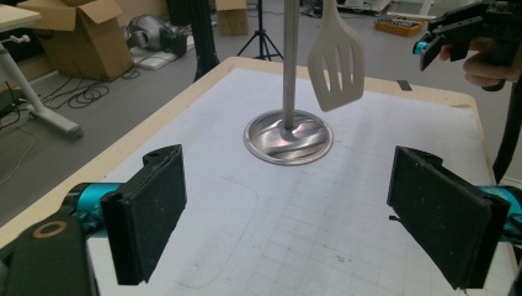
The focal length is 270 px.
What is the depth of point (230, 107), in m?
0.52
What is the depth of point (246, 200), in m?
0.35
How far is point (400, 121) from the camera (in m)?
0.47
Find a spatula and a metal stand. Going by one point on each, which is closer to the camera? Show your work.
Spatula: at (336, 52), depth ≈ 34.5 cm
Metal stand: at (260, 33), depth ≈ 169.6 cm
Depths: 34.5 < 169.6
Closer: spatula
